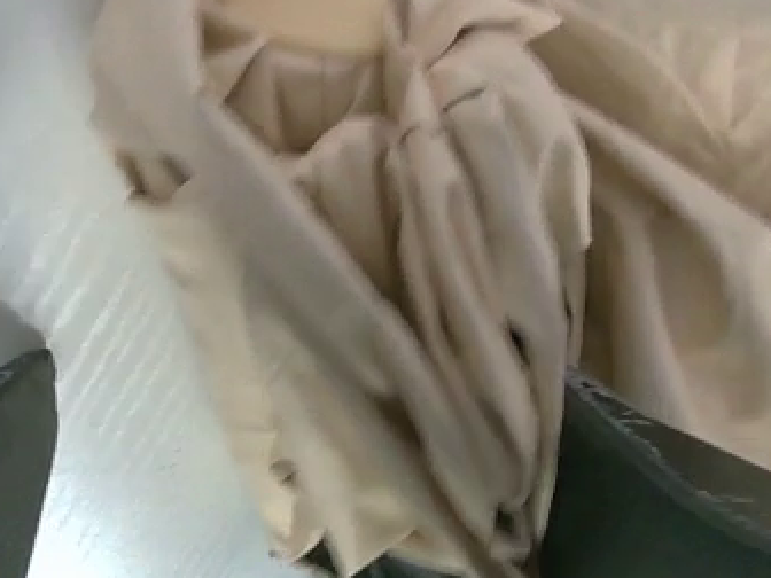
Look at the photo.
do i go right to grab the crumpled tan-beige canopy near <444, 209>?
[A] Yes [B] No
A
